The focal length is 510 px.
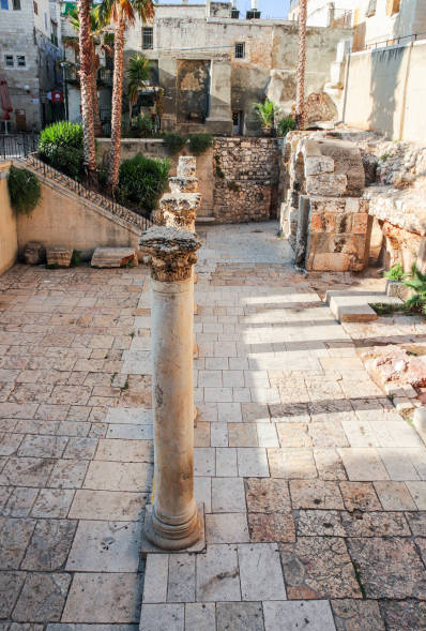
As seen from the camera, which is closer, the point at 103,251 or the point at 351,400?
the point at 351,400

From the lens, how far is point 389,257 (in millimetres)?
13013

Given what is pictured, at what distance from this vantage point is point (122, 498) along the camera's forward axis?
5.33 metres

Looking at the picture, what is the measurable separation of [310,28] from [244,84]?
4.27m

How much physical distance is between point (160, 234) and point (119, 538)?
115 inches

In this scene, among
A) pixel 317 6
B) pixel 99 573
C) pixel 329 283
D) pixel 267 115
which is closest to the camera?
pixel 99 573

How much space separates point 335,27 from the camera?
87.9 feet

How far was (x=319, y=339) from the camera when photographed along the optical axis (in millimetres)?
9394

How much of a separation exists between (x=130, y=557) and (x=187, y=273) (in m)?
2.66

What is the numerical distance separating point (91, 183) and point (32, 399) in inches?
411

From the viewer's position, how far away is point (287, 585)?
4349 millimetres

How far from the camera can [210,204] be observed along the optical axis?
22526 mm

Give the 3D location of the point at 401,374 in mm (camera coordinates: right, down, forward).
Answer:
(2807, 874, 7550)

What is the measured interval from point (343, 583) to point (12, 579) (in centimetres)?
286

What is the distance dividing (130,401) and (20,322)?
3873mm

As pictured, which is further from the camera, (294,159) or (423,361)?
(294,159)

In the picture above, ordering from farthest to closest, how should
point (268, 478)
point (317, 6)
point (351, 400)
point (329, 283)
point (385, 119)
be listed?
point (317, 6), point (385, 119), point (329, 283), point (351, 400), point (268, 478)

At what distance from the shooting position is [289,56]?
26.6m

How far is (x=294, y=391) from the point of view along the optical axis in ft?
24.8

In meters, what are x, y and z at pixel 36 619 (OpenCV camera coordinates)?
(-1.41, 2.43, 4.08)

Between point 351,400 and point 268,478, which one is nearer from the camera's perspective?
point 268,478

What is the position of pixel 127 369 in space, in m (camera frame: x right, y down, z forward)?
(-1.37, 0.86, 8.17)

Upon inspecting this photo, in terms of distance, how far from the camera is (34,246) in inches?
547
